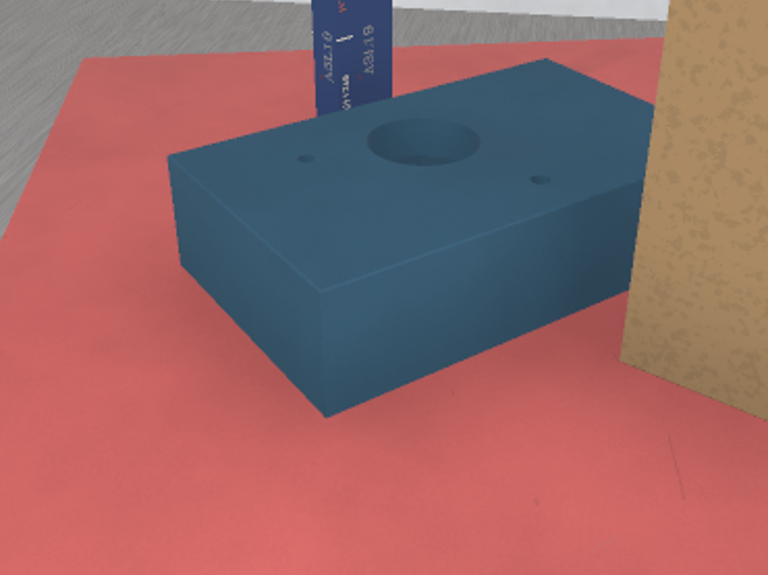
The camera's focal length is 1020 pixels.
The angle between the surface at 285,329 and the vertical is 0°.
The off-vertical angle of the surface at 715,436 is 90°.
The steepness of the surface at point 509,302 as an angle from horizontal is 90°.
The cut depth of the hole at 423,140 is 12 mm.
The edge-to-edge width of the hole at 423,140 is 32 mm.
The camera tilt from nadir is 57°.
